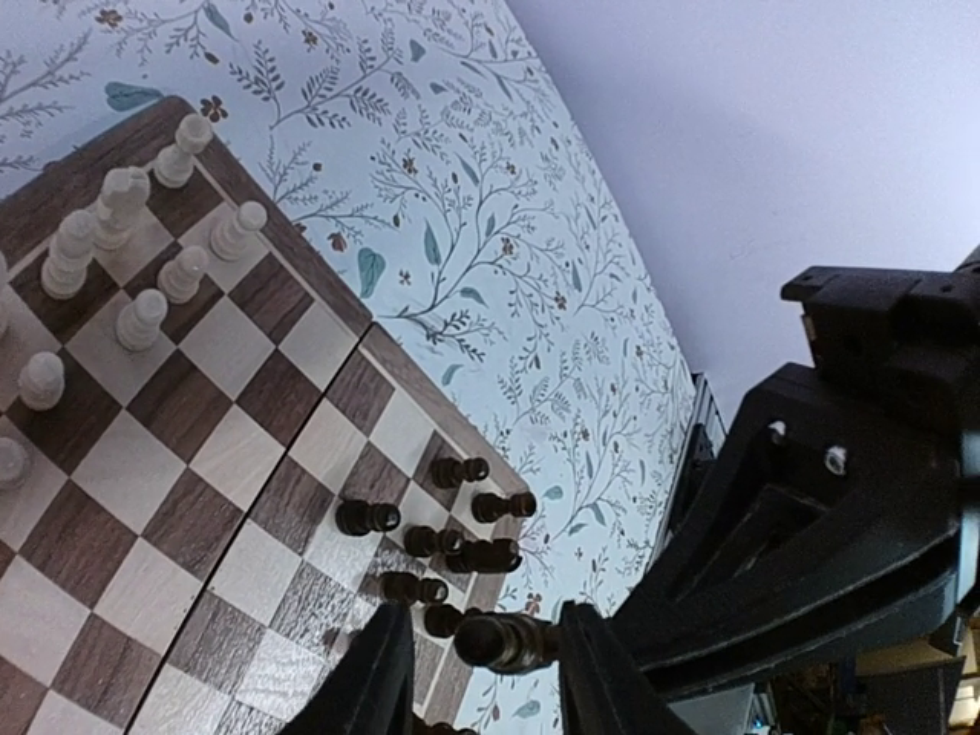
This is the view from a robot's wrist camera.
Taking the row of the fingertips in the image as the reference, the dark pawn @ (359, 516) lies above it.
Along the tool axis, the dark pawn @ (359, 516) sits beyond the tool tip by 8.6 centimetres.
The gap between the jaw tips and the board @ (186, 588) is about 11.6 centimetres.
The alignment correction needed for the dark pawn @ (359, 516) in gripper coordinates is 5.0 centimetres to the left and 5.1 centimetres down.
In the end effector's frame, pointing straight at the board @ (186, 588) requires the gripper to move down.
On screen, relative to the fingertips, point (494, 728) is lower.
